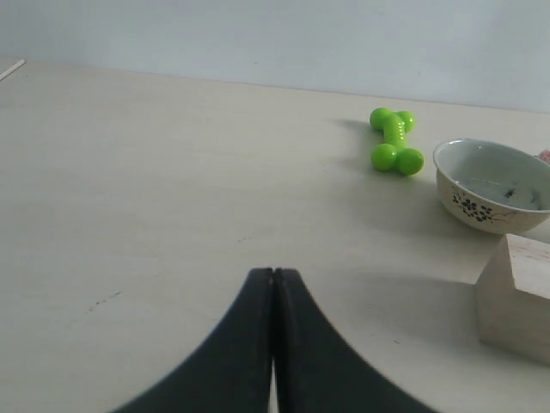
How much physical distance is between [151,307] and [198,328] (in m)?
0.041

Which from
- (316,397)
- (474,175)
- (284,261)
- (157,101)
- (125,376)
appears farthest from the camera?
(157,101)

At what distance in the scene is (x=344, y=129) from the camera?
579 millimetres

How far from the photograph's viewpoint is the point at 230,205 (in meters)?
0.422

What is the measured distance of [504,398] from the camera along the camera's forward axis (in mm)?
275

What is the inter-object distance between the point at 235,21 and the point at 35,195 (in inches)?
14.81

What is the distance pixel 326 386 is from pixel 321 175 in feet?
1.368

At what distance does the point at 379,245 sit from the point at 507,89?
438 millimetres

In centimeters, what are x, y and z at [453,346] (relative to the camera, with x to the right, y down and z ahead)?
(12.8, 11.3, 30.3)

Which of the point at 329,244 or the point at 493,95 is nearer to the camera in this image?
the point at 329,244

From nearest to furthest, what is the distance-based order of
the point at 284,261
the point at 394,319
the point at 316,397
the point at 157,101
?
1. the point at 316,397
2. the point at 394,319
3. the point at 284,261
4. the point at 157,101

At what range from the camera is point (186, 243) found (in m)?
0.374

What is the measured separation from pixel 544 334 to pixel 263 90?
49.7 centimetres

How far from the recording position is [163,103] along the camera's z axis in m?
0.599

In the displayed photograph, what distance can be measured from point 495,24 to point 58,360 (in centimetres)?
66.0

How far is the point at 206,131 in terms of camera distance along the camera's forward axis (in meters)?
0.544

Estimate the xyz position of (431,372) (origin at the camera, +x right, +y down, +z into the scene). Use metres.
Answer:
(0.106, 0.124, 0.286)

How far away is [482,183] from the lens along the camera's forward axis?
0.458 metres

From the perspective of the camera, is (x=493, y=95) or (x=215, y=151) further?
(x=493, y=95)

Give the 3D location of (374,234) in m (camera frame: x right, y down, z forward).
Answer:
(0.095, 0.044, 0.399)

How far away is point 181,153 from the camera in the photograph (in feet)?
1.621

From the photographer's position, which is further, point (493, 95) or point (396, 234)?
point (493, 95)

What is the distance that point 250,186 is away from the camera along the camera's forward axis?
0.451 meters
